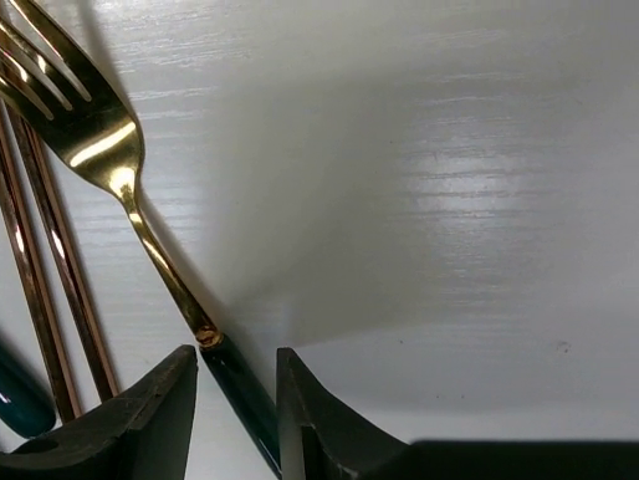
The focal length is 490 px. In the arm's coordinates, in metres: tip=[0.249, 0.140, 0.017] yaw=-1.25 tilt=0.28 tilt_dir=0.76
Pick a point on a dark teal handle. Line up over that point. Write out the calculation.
Dark teal handle: pixel (255, 407)
Spot straight below the gripper: (236, 346)
Gap right in the picture: about 0.006 m
Gap up in the picture: about -0.023 m
Picture right, in the arm's axes = (cos(yaw), sin(yaw)) = (cos(-1.25), sin(-1.25)) = (0.315, -0.949)
Picture up, in the arm's axes = (-sin(yaw), cos(yaw)) = (0.949, 0.315)
Move = gap right * picture right + gap up * picture up = 0.006 * (0.315, -0.949) + (-0.023) * (0.949, 0.315) = (-0.020, -0.013) m
Goal = tip + move = (0.249, 0.140) + (-0.020, -0.013) = (0.229, 0.127) m
Distance to move = sqrt((-0.020)^2 + (-0.013)^2) = 0.024 m
Already lined up (within 0.02 m)? 0.024 >= 0.02, so no
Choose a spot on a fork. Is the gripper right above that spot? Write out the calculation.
Fork: pixel (70, 105)
Spot straight below the gripper: (236, 346)
Gap right in the picture: about -0.037 m
Gap up in the picture: about 0.072 m
Picture right, in the arm's axes = (cos(yaw), sin(yaw)) = (cos(-1.25), sin(-1.25)) = (0.315, -0.949)
Picture up, in the arm's axes = (-sin(yaw), cos(yaw)) = (0.949, 0.315)
Move = gap right * picture right + gap up * picture up = -0.037 * (0.315, -0.949) + 0.072 * (0.949, 0.315) = (0.057, 0.058) m
Goal = tip + move = (0.249, 0.140) + (0.057, 0.058) = (0.306, 0.198) m
Distance to move = sqrt(0.057^2 + 0.058^2) = 0.081 m
Lined up (within 0.02 m)? 0.081 >= 0.02, so no
